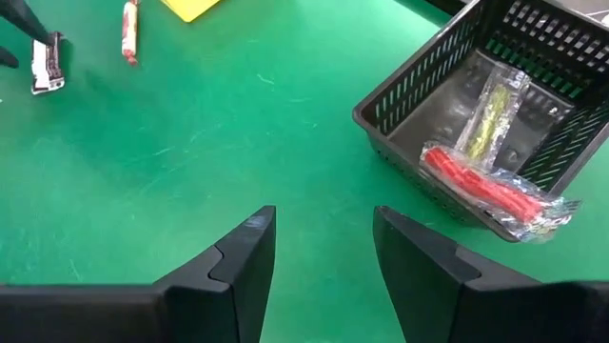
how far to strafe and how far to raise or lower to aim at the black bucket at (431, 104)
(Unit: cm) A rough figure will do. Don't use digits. Nine centimetres right / two centimetres up
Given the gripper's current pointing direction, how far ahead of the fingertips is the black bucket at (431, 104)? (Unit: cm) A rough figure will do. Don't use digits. Fifteen centimetres
